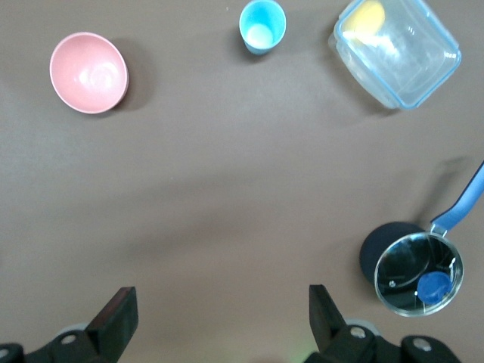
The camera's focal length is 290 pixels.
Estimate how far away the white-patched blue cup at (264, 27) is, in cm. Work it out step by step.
True size: about 8.0 cm
Opposite edges: (240, 27), (285, 27)
Size in pixels = 285 - 240 = 45 px
Depth = focal length * true size / size in pixels = 290 * 8.0 / 45 = 51.6 cm
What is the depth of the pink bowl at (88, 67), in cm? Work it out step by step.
True size: about 13.5 cm
Opposite edges: (62, 99), (114, 47)
Size in pixels = sqrt((114 - 62)^2 + (99 - 47)^2) = 74 px
Depth = focal length * true size / size in pixels = 290 * 13.5 / 74 = 52.9 cm
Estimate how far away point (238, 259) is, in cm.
63.2
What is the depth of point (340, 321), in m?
0.115
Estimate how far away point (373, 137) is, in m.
0.589
